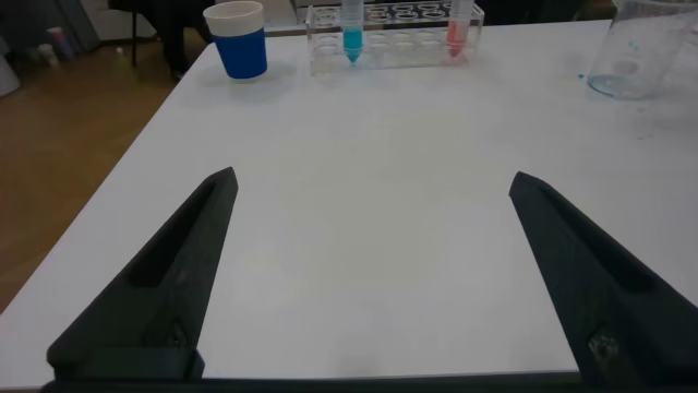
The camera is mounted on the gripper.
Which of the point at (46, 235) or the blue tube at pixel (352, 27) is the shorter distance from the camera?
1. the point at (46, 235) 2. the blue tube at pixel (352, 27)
2. the blue tube at pixel (352, 27)
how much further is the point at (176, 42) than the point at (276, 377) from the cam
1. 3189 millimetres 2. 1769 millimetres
2. 1769 millimetres
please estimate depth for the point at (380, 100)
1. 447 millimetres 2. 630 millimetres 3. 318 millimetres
1. 447 millimetres
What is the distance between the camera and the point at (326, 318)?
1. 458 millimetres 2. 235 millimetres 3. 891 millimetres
2. 235 millimetres
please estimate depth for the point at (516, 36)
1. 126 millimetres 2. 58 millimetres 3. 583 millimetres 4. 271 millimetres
3. 583 millimetres
